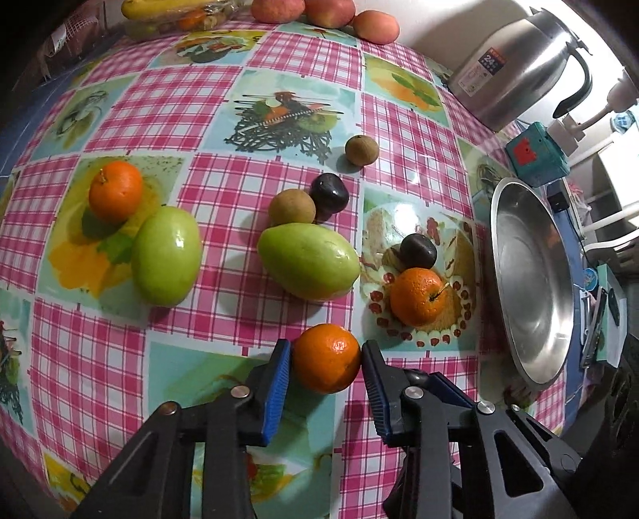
Q: Is distance camera to the spot at (133, 416) smaller than 2 inches? Write 1 for yes and 0 for no.
A: 0
Q: What is the depth value of the spot at (300, 126)? No need to be exact.
A: About 6 inches.
Q: Please estimate how far the spot at (133, 416) lies from the spot at (300, 126). No need to be exact.
A: About 9 inches.
Q: For this image, is the camera closer to the spot at (269, 145) or not, when compared with the spot at (447, 205)? Write 1 for yes and 0 for no.
A: 1
